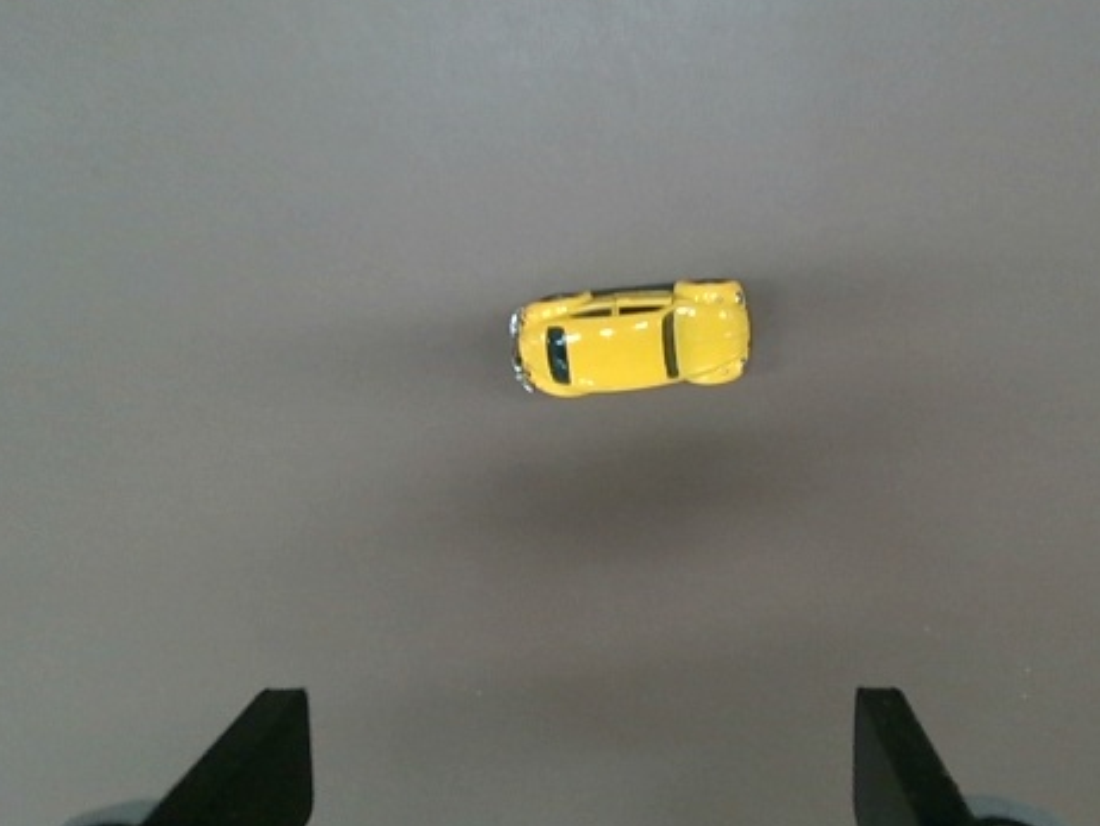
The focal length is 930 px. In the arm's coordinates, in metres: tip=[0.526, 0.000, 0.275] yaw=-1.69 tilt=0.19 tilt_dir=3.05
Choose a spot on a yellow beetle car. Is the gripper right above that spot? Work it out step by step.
Yellow beetle car: at (627, 339)
Spot straight below the gripper: (615, 342)
Gap right in the image ≈ 0.005 m
Gap up in the image ≈ 0.001 m
Image right, in the arm's axes = (cos(yaw), sin(yaw)) = (cos(-1.69), sin(-1.69)) = (-0.119, -0.993)
Image up, in the arm's axes = (-sin(yaw), cos(yaw)) = (0.993, -0.119)
Move = gap right · image right + gap up · image up = 0.005 · (-0.119, -0.993) + 0.001 · (0.993, -0.119) = (0.000, -0.005) m
Target = tip + move = (0.526, 0.000) + (0.000, -0.005) = (0.526, -0.005) m
Length of the move = √(0.000² + (-0.005)²) = 0.005 m
Lined up (within 0.02 m)? 0.005 < 0.02, so yes
